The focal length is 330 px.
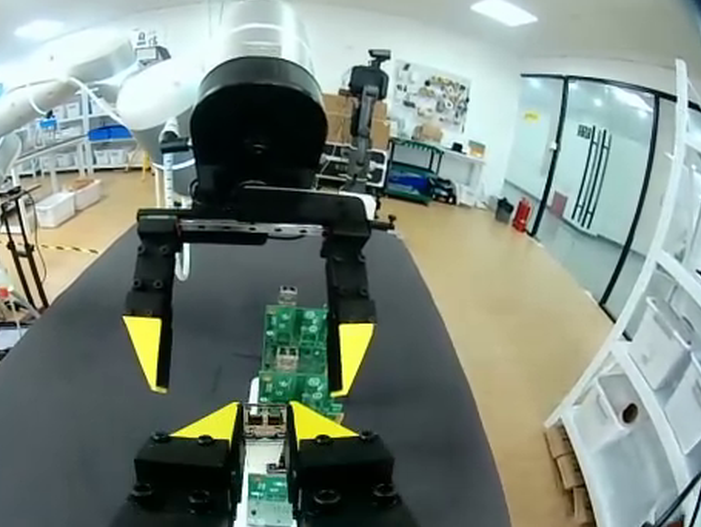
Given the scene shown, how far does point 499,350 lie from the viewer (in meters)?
1.720

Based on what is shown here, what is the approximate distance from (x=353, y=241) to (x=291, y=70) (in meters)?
0.098

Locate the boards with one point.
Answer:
(298, 347)

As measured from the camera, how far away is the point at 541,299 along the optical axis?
238.0 centimetres

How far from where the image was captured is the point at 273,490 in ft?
0.488

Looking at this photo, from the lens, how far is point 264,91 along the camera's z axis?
4.81 inches

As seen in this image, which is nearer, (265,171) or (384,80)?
(265,171)

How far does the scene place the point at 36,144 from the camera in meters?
1.993

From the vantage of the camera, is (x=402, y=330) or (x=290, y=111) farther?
(x=402, y=330)

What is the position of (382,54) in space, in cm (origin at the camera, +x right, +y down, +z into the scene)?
(33.8, -160.1, 214.5)

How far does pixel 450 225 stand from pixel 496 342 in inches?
72.76

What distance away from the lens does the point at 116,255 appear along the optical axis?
54.6 centimetres

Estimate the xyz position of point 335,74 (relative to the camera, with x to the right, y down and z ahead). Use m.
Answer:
(-0.070, -2.312, 3.528)

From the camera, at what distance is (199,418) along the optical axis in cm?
29.7

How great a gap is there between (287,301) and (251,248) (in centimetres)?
42.0

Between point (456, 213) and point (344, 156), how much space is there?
153.1 centimetres

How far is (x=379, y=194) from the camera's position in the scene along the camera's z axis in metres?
3.553

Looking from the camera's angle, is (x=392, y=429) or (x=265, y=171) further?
(x=392, y=429)
